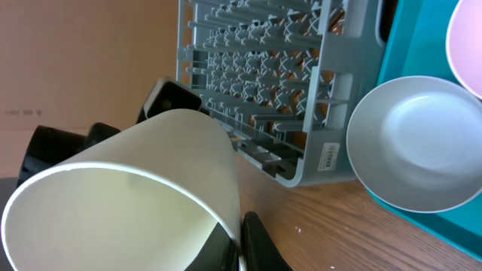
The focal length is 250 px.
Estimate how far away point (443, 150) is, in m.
0.229
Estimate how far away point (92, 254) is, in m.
0.106
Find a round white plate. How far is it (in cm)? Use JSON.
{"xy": [414, 134], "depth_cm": 25.0}
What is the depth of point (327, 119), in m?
0.266
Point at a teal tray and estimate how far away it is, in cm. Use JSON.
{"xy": [416, 57], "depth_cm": 24.8}
